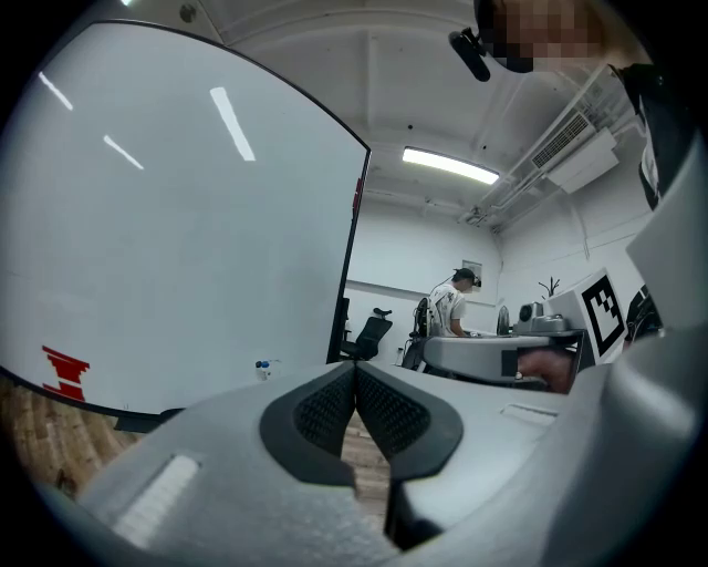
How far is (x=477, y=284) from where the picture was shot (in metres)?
2.808

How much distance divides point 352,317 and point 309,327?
276.2cm

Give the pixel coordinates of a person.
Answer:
[451,306]

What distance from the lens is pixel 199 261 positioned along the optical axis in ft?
0.792

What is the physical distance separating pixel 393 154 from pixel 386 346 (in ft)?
10.912

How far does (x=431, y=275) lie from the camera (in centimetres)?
297.0

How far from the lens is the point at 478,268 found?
2835mm

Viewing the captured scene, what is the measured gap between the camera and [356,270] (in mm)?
3196

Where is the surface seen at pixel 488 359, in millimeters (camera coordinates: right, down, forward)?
(98, 57, 94)

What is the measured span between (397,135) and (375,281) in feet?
7.993

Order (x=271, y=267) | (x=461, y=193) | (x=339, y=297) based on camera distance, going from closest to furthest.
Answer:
1. (x=271, y=267)
2. (x=339, y=297)
3. (x=461, y=193)

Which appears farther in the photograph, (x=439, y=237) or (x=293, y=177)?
(x=439, y=237)

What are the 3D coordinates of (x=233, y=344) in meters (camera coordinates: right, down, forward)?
(-0.245, 0.132, 0.289)

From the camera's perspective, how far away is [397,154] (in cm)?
222.5

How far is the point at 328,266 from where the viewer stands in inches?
17.93

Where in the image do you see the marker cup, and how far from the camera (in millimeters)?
(262, 367), 330 millimeters

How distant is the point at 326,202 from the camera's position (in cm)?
43.8

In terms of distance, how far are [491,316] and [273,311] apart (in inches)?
149.38

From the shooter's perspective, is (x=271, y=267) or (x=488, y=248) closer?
(x=271, y=267)
